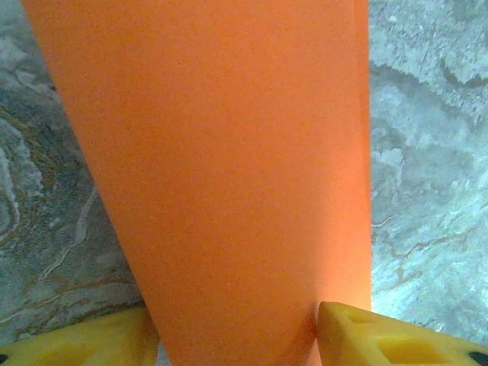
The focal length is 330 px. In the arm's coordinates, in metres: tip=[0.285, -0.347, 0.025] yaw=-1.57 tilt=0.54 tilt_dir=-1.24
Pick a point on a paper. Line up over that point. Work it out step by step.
Paper: at (225, 180)
Where the gripper would land: (233, 321)
Offset right in the image ≈ -0.005 m
Offset up in the image ≈ 0.043 m
Image right, in the arm's axes = (cos(yaw), sin(yaw)) = (cos(-1.57), sin(-1.57)) = (0.001, -1.000)
Image up, in the arm's axes = (-sin(yaw), cos(yaw)) = (1.000, 0.001)
Move = offset right × image right + offset up × image up = -0.005 × (0.001, -1.000) + 0.043 × (1.000, 0.001) = (0.043, 0.005) m
New position = tip + move = (0.285, -0.347) + (0.043, 0.005) = (0.328, -0.342) m
Length of the move = √(0.043² + 0.005²) = 0.043 m
Lined up before the move (within 0.02 m)? 0.043 ≥ 0.02, so no
